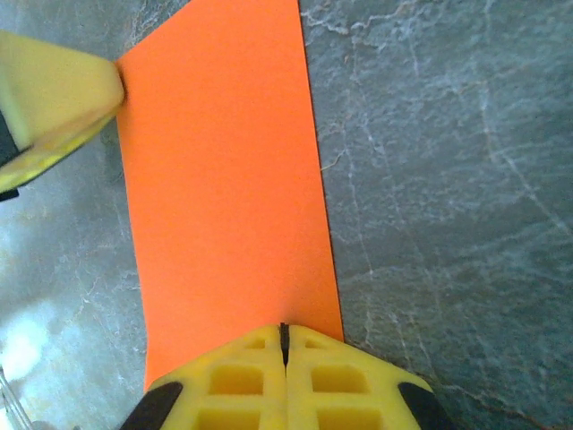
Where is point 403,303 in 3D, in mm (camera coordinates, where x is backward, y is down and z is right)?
(-71, 18, 23)

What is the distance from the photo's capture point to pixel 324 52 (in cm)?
7.2

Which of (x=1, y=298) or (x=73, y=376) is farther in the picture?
(x=1, y=298)

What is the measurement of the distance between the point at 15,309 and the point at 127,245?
32.3cm

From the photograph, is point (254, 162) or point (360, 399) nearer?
point (360, 399)

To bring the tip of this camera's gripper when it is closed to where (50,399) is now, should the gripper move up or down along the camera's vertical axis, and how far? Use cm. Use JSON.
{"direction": "down", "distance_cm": 14.6}

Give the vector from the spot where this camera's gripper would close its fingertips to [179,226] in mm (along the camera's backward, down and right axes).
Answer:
(-24, -30, -37)

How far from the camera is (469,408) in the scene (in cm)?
6.5

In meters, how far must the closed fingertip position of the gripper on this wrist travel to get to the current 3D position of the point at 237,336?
0.02

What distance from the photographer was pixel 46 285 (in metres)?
0.26

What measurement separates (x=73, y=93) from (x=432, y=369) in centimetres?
13.0

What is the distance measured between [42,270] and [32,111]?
20.4 cm

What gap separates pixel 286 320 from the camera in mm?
93

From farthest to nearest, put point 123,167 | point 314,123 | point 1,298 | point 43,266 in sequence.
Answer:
point 1,298 → point 43,266 → point 123,167 → point 314,123

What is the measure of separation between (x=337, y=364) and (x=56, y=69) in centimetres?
12.0

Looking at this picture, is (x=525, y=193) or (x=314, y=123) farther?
(x=314, y=123)

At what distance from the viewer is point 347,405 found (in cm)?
5.8

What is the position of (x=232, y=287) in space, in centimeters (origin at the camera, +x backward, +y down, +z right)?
(-10.6, 2.3, -1.8)

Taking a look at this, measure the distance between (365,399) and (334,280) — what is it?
2.7 cm

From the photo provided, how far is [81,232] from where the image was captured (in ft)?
0.62

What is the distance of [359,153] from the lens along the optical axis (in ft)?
0.23

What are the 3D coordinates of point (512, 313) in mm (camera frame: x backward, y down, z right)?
(-58, 17, 37)

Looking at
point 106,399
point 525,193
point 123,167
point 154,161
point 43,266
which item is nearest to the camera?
point 525,193

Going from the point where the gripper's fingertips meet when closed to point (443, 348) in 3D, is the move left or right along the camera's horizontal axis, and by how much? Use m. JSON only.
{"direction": "right", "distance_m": 0.029}

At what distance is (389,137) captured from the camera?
66 mm

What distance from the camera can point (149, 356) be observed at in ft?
0.51
